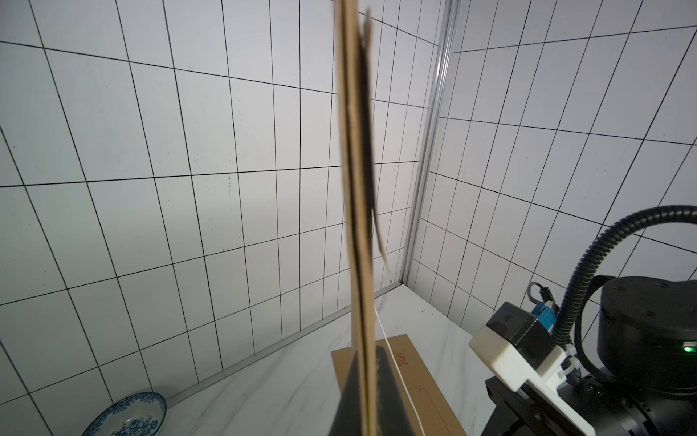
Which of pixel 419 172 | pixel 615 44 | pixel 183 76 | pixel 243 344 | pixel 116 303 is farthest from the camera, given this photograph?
pixel 419 172

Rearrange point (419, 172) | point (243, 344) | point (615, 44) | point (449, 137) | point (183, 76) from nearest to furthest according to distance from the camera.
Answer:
point (183, 76) → point (615, 44) → point (243, 344) → point (449, 137) → point (419, 172)

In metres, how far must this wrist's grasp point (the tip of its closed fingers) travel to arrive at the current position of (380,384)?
0.023

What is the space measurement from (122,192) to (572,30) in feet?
2.937

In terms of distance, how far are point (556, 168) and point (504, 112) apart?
18.1cm

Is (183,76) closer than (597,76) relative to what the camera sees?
Yes

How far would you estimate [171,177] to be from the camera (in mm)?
420

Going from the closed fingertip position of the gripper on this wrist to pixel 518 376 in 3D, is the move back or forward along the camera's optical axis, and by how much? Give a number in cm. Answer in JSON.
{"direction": "forward", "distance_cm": 6.8}

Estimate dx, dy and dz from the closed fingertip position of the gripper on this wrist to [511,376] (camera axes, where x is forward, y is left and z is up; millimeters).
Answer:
(68, -101, -48)

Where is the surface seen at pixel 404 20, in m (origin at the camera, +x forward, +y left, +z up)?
(0.610, -0.109, 0.465)

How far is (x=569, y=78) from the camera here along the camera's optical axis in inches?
20.82

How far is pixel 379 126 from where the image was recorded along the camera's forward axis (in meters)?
0.676

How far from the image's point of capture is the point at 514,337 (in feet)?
0.542

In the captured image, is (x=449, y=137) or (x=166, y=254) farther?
(x=449, y=137)

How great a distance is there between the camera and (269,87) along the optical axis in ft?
1.543

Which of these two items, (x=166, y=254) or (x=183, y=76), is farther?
(x=166, y=254)

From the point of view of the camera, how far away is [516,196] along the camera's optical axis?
0.651 meters

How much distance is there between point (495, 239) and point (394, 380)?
2.440 ft

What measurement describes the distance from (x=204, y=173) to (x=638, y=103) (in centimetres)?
82.5

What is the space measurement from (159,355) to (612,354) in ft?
2.339

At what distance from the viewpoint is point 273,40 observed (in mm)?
448

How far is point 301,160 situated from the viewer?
1.849 ft

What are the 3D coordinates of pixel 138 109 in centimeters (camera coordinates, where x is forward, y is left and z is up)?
(36.7, 33.5, 15.4)

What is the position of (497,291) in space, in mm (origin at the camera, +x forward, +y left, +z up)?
(737, -411, -203)

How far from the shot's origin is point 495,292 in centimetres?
74.0

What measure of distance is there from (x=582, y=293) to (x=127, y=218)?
0.590 m

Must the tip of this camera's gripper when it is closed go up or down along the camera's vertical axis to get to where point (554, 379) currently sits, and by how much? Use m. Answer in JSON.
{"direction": "down", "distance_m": 0.062}
